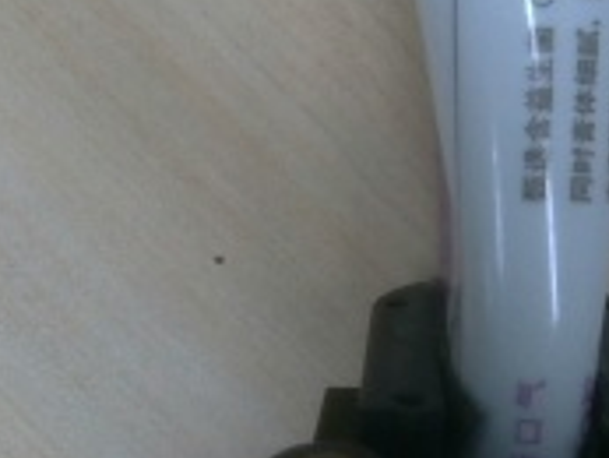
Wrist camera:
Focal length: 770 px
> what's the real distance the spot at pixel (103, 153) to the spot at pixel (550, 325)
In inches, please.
about 2.6 in
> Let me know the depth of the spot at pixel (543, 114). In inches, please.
about 2.8 in
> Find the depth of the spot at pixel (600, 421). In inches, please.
about 2.9 in
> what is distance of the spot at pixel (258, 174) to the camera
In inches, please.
about 4.3 in
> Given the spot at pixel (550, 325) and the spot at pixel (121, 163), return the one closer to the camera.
the spot at pixel (550, 325)
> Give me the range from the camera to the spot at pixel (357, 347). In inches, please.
about 4.3 in
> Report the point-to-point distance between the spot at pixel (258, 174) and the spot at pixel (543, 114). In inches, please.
about 1.9 in
